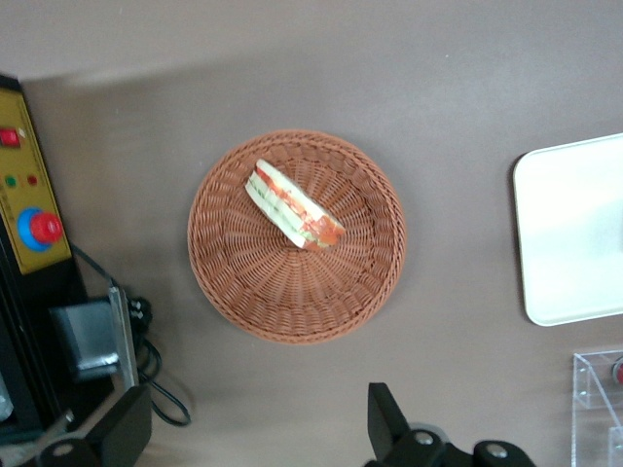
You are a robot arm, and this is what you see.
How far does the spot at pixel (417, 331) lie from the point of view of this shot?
583 mm
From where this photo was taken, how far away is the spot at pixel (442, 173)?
542 mm
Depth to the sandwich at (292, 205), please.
475 mm
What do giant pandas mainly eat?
Bamboo
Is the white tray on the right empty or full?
Empty
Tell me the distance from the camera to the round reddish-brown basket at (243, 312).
525 mm
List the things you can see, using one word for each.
Basket, sandwich, tray, button, cable, table
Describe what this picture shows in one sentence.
A sandwich-like item sits in a round woven basket on a grey surface, with a white tray to the right and a yellow and black control box with a red button to the left.
